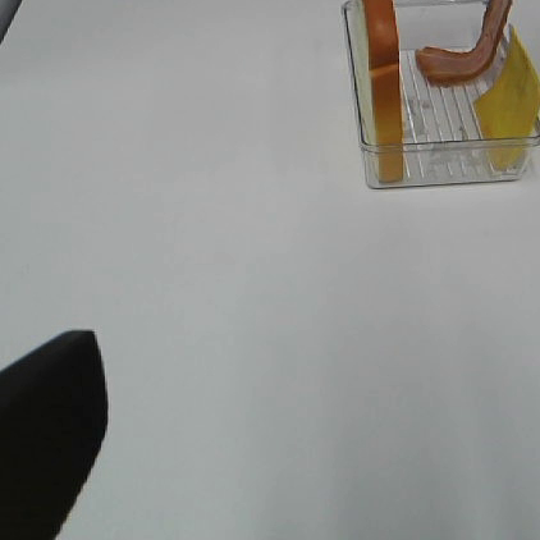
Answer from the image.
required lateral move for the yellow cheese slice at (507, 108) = right
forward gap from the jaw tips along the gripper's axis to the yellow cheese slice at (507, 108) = 39.1 cm
